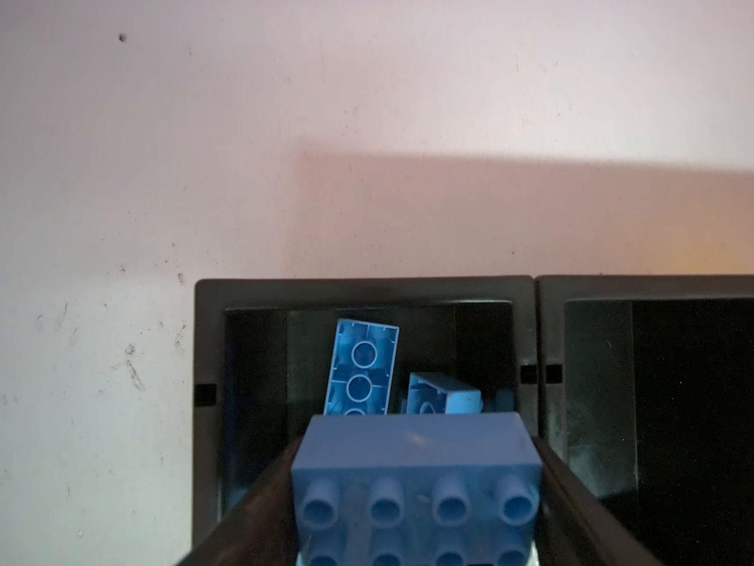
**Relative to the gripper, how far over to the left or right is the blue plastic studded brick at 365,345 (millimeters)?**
It's 26 mm to the left.

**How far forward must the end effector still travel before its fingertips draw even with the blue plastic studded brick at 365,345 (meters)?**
About 0.073 m, forward only.

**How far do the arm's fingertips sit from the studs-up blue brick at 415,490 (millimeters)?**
roughly 24 mm

